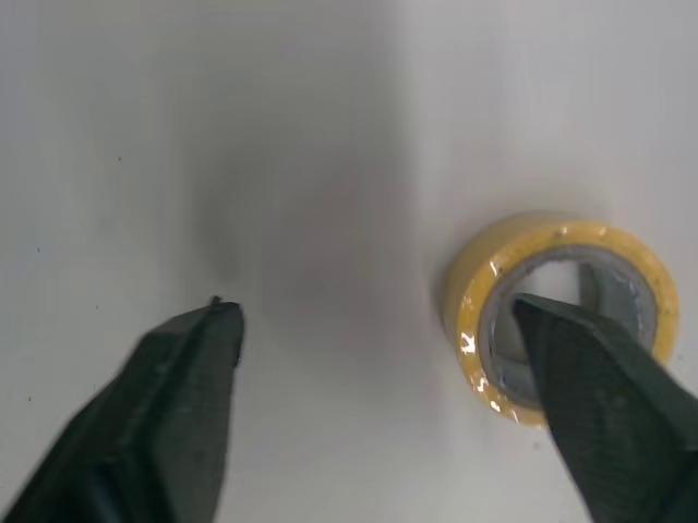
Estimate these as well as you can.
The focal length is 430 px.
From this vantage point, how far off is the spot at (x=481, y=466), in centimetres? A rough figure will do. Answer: About 11 centimetres.
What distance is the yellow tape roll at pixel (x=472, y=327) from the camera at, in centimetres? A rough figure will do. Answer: 10 centimetres, roughly.
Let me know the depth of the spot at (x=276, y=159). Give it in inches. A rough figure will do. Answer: Estimated at 4 inches.
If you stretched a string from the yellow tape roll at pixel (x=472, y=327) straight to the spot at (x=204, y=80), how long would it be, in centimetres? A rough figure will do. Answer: ~8 centimetres
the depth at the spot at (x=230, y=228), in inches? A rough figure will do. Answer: The spot at (x=230, y=228) sits about 4 inches away.
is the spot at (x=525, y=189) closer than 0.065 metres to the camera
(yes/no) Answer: no
